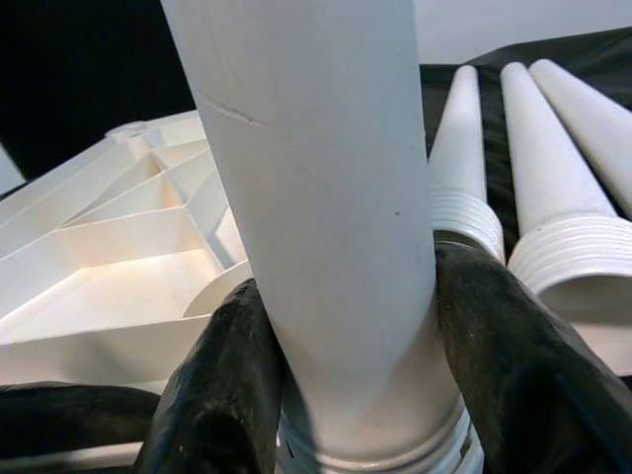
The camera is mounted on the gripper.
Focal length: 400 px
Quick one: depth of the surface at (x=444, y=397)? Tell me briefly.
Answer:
Depth: 84 mm.
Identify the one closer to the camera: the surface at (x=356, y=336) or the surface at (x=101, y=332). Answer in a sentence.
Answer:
It's the surface at (x=356, y=336).
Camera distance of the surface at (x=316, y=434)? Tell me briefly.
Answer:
Estimated at 82 mm.
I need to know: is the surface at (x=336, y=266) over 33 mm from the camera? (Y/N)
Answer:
Y
